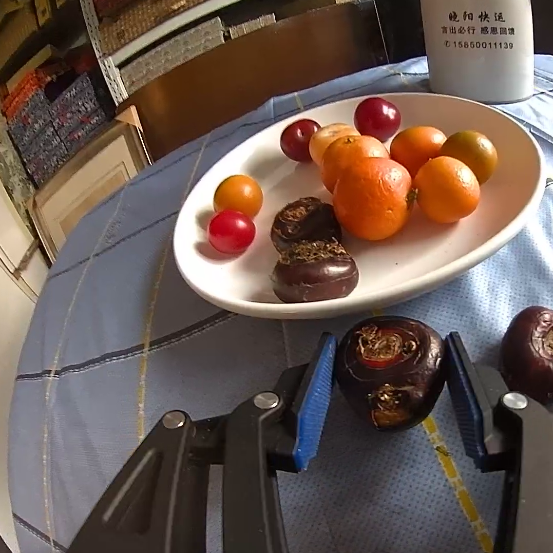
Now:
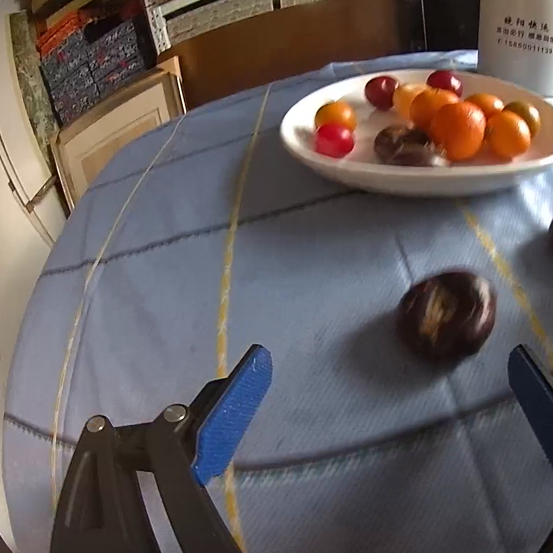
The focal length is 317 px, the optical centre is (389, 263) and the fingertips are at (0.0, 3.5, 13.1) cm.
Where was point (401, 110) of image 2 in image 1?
[319, 165]
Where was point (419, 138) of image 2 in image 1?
[319, 223]
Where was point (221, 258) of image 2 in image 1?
[136, 393]
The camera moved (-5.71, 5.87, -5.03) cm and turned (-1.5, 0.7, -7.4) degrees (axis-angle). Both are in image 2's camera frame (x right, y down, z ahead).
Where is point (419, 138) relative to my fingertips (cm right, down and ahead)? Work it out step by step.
Match in image 1: (319, 223)
Lens distortion: small
Corrected for the turn = (319, 223) rotated by (1.5, -0.7, 7.4) degrees = (321, 205)
Shift in x = 321 − 419 = -98 px
Pixels from centre = 321 − 389 = -68 px
Depth = (focal length × move right − pixels from centre × move ahead) ÷ shift = (317 × (-5.71) − (-68) × (-5.03)) ÷ (-98) = (-1810.07 − 342.04) ÷ (-98) = -2152.11 ÷ (-98) = 22.0 cm
Right of the camera ≈ 2.2 cm
Down from the camera ≈ -9.1 cm
Offset = (right, down, depth) − fingertips = (2.2, -9.1, 22.0) − (0.0, 3.5, 13.1) = (2.2, -12.6, 8.9) cm
Between the fingers? no
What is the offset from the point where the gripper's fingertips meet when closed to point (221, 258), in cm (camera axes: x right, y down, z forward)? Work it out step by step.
Match in image 1: (136, 393)
Lens distortion: too large to triangulate
Depth ≈ 18.7 cm
Right of the camera ≈ -11.0 cm
Down from the camera ≈ -0.4 cm
Offset = (right, down, depth) − fingertips = (-11.0, -0.4, 18.7) − (0.0, 3.5, 13.1) = (-11.0, -3.9, 5.6) cm
Between the fingers? no
